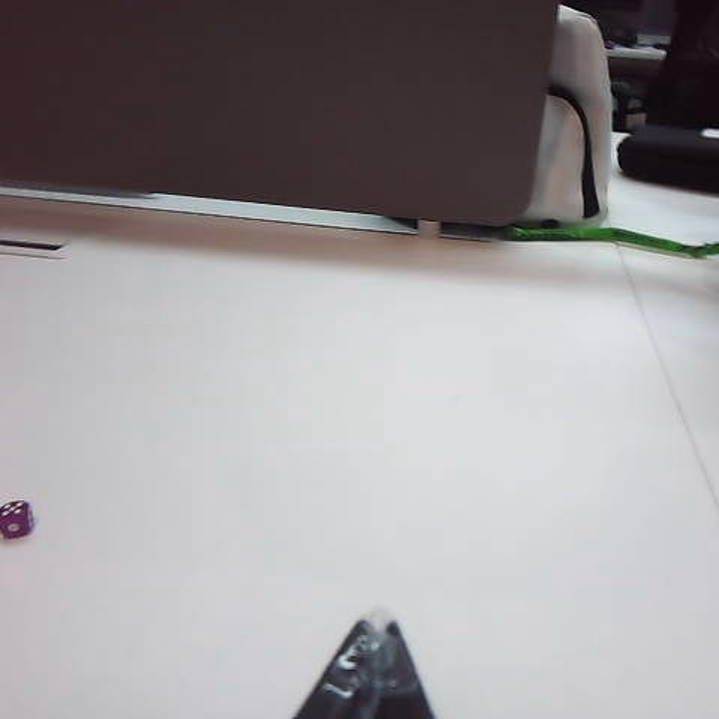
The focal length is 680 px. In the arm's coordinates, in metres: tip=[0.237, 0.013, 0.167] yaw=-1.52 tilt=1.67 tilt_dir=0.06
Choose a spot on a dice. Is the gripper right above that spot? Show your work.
Dice: at (17, 520)
Where the gripper would land: below the image
Error right in the image ~ -0.180 m
Error up in the image ~ 0.170 m
Image right, in the arm's axes = (cos(yaw), sin(yaw)) = (cos(-1.52), sin(-1.52)) = (0.051, -0.999)
Image up, in the arm's axes = (-sin(yaw), cos(yaw)) = (0.999, 0.051)
Move = error right * image right + error up * image up = -0.180 * (0.051, -0.999) + 0.170 * (0.999, 0.051) = (0.161, 0.188) m
Goal = tip + move = (0.237, 0.013) + (0.161, 0.188) = (0.398, 0.201) m
Length of the move = sqrt(0.161**2 + 0.188**2) = 0.248 m
Lined up (within 0.02 m)? 0.248 >= 0.02, so no
